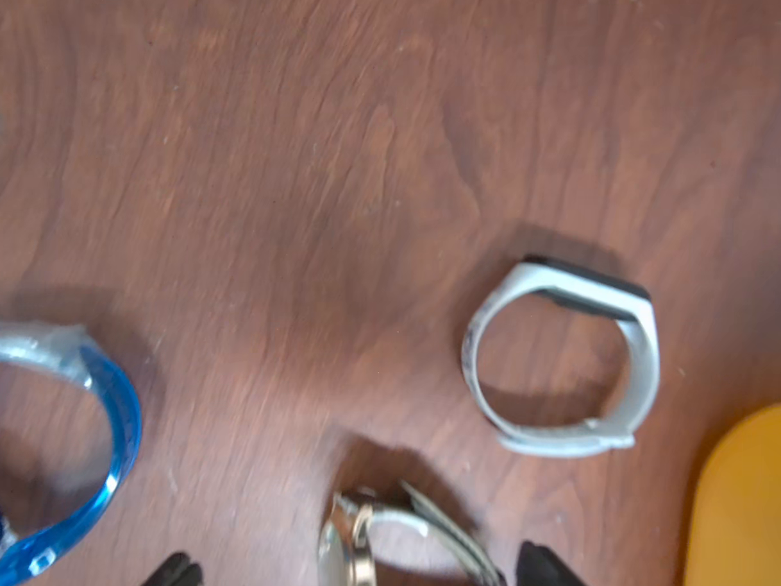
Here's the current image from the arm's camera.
[INFO] distance camera to the gold-cased watch near (x=351, y=581): 12.9 cm
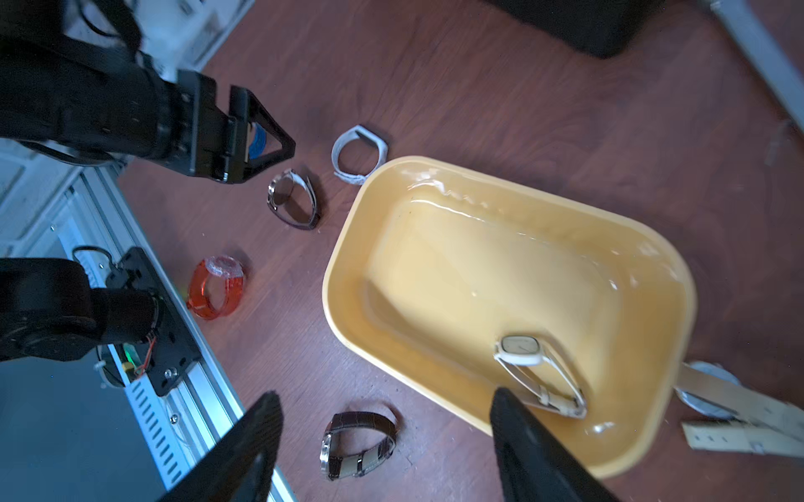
[INFO] distance camera to the yellow storage box near (x=643, y=243): 19.5 cm
